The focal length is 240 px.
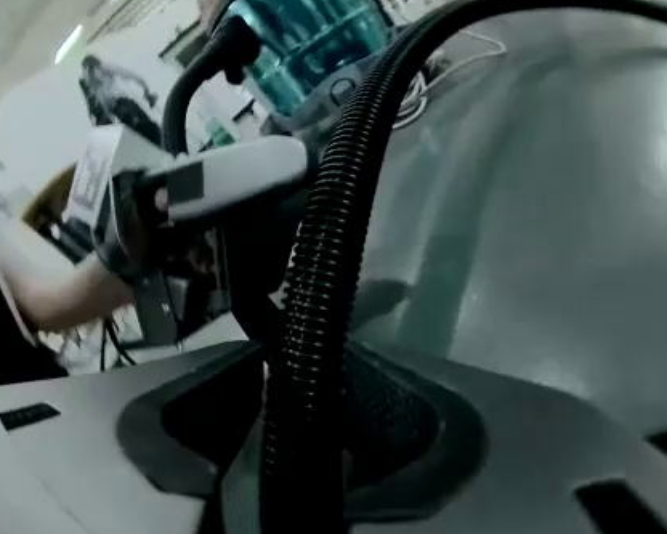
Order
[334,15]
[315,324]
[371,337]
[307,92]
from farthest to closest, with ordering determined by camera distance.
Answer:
[307,92]
[334,15]
[371,337]
[315,324]

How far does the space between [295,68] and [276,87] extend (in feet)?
0.199

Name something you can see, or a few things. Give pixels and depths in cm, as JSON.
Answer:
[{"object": "hose", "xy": [324, 226], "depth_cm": 9.7}]

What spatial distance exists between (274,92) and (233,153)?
43.0 centimetres

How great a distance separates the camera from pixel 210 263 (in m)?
0.155

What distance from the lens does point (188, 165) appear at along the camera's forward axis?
0.334 ft

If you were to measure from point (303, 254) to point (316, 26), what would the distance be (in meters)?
0.433

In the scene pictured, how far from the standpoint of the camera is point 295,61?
1.067 ft

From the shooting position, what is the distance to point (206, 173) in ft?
0.334

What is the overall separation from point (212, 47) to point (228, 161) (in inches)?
14.92

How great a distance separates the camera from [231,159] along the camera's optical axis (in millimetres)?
102

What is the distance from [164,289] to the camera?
127mm

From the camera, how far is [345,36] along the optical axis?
30.8 cm

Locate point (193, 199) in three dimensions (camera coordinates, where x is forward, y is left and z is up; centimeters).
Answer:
(10.3, 6.9, 3.2)

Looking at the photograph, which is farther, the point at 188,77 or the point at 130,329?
the point at 130,329

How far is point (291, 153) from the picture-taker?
103 millimetres

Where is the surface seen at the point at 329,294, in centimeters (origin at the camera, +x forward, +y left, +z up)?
(9.9, 0.2, -1.1)

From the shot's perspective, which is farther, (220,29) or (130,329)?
(130,329)
